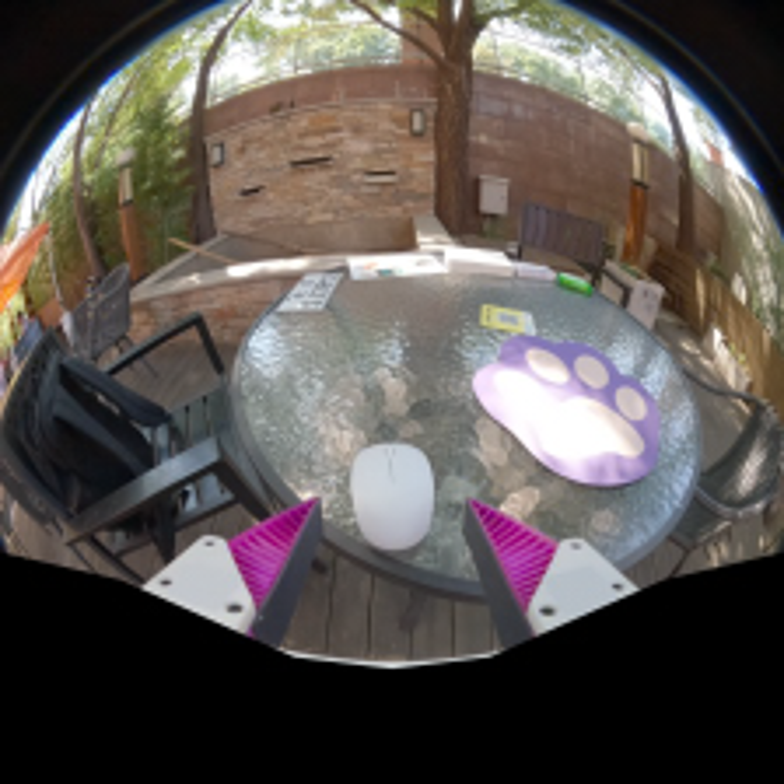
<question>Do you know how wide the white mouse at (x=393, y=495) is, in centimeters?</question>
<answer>5.4 centimeters</answer>
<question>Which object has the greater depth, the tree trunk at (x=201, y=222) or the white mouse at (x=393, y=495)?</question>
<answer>the tree trunk</answer>
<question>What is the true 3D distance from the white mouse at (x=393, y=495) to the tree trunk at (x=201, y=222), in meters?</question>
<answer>4.096 meters</answer>
